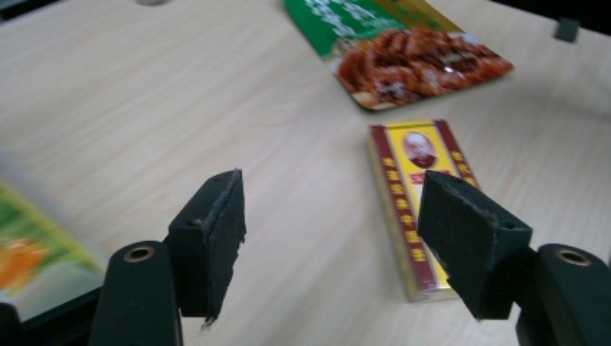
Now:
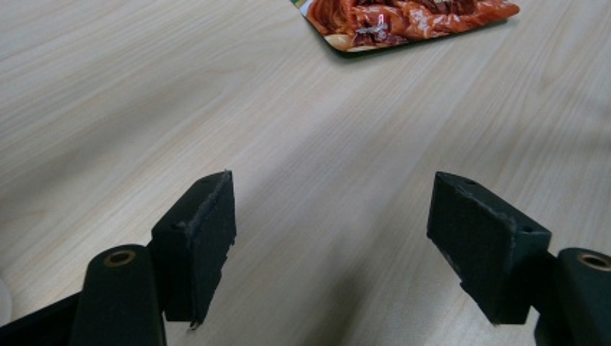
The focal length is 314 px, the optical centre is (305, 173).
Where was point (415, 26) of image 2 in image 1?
[427, 84]
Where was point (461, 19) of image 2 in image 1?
[465, 76]
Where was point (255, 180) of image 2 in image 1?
[306, 217]
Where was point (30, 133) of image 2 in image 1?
[129, 179]
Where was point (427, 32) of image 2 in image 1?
[437, 89]
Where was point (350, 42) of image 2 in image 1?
[374, 99]
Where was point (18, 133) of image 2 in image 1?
[119, 179]
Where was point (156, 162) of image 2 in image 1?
hidden
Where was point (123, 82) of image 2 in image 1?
[193, 136]
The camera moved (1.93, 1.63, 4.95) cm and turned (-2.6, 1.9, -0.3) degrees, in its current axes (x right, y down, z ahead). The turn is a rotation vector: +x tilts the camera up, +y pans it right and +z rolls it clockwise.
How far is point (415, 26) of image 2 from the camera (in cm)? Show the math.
In image 1: (427, 84)
Lens distortion: small
Corrected for the turn = (427, 84) rotated by (2.6, -1.9, 0.3) degrees = (417, 70)
Parallax in y = 70 - 26 = 44 px
Pixels from centre = 70 - 173 = -103 px
Depth = (focal length * move down - pixels from centre * move ahead) / parallax = (314 * 1.63 - (-103) * 4.95) / 44 = (511.82 - (-509.85)) / 44 = 1021.67 / 44 = 23.2 cm
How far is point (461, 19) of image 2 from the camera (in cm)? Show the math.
In image 1: (465, 76)
Lens distortion: small
Corrected for the turn = (465, 76) rotated by (2.6, -1.9, 0.3) degrees = (455, 63)
Parallax in y = 63 - 19 = 44 px
Pixels from centre = 63 - 173 = -110 px
Depth = (focal length * move down - pixels from centre * move ahead) / parallax = (314 * 1.63 - (-110) * 4.95) / 44 = (511.82 - (-544.5)) / 44 = 1056.32 / 44 = 24.0 cm
